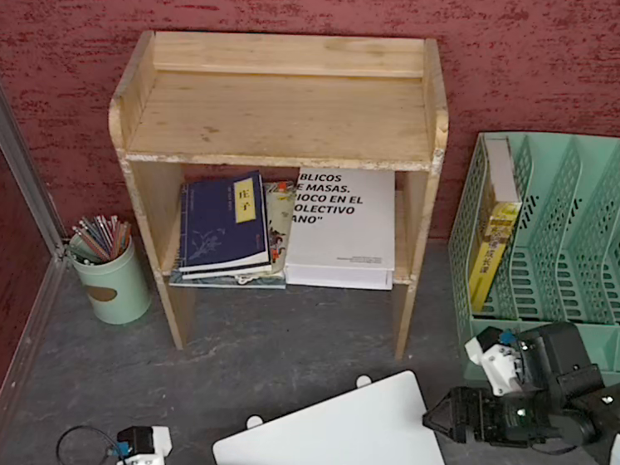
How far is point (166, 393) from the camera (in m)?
1.01
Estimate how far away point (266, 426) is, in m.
0.81
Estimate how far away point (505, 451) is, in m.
0.95
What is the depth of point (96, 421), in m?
0.97
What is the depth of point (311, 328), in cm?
110.3
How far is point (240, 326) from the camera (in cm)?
110.2
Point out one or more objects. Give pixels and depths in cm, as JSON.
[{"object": "yellow book", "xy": [482, 287], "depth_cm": 106.5}, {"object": "green pencil cup", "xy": [124, 299], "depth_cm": 106.7}]
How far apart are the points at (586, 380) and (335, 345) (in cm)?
50.4
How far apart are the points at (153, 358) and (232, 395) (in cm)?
16.5
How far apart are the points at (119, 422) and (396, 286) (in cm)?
50.1
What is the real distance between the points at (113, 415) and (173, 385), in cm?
10.6
